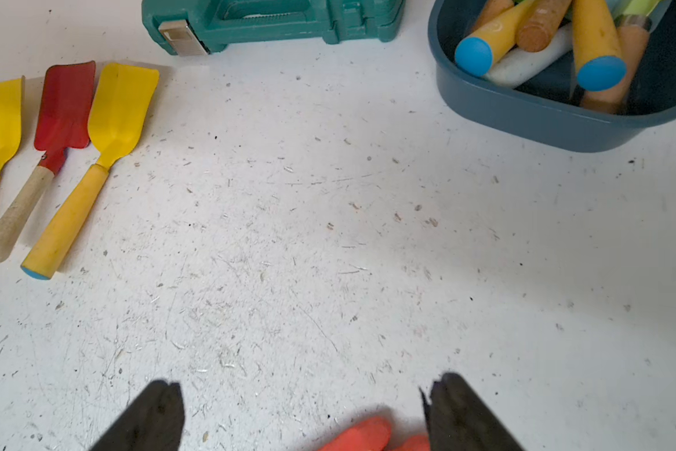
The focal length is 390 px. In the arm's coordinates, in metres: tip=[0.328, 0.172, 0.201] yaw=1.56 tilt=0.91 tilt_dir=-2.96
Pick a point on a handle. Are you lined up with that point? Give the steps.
Handle: at (593, 26)
Going straight down, the gripper lands at: (362, 381)
Offset right in the picture ≈ 0.165 m
Offset up in the picture ≈ 0.198 m
Picture right, in the arm's axes = (cos(yaw), sin(yaw)) = (cos(1.56), sin(1.56)) = (0.011, 1.000)
Picture up, in the arm's axes = (-sin(yaw), cos(yaw)) = (-1.000, 0.011)
Move = offset right × picture right + offset up × picture up = 0.165 × (0.011, 1.000) + 0.198 × (-1.000, 0.011) = (-0.196, 0.167) m
Goal = tip + move = (0.328, 0.172) + (-0.196, 0.167) = (0.132, 0.339) m
Length of the move = √((-0.196)² + 0.167²) = 0.257 m
Lined up (within 0.02 m)? 0.257 ≥ 0.02, so no
